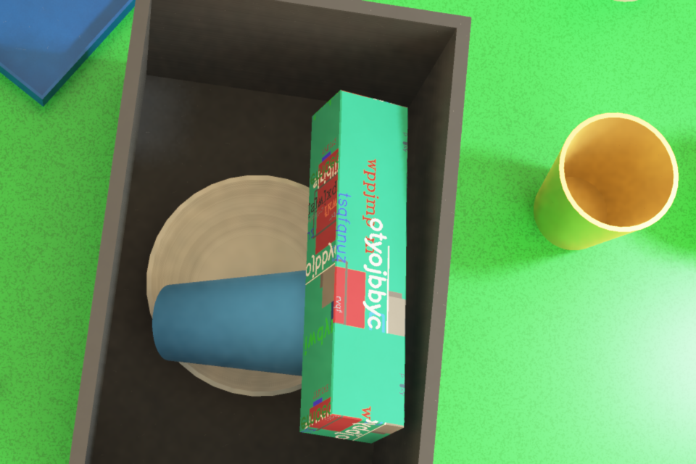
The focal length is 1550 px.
The Euclidean distance from the box at column 356, row 270 to the cup at column 234, row 322 measures 0.094 m.
The Euclidean distance from the spot at pixel column 611, row 201 to the spot at pixel column 452, row 375 measures 0.168 m.
The Euclidean distance from the spot at pixel column 305, row 189 to the spot at pixel column 210, row 330 measures 0.137 m.
The Euclidean distance from the spot at pixel column 465, row 170 to the spot at pixel column 365, row 74 measures 0.115 m.
Checking the cup at column 234, row 322 against the spot at pixel column 465, row 170, the one with less depth is the cup at column 234, row 322.
